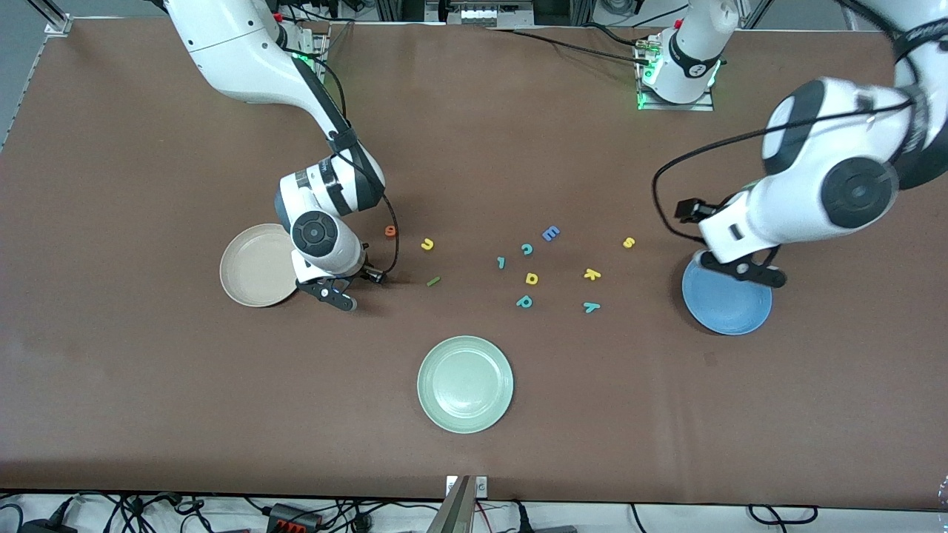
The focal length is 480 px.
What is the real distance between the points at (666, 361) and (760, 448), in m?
0.25
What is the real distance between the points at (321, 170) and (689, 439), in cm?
88.1
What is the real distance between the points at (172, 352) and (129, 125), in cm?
62.2
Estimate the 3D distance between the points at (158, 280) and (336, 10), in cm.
163.5
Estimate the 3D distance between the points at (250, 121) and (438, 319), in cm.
72.2
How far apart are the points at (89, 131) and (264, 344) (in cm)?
75.8
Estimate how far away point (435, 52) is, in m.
1.30
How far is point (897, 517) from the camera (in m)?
0.95
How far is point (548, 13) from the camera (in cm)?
237.3
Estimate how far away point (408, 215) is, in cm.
116.5
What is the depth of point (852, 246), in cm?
113.7
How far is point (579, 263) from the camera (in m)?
1.12
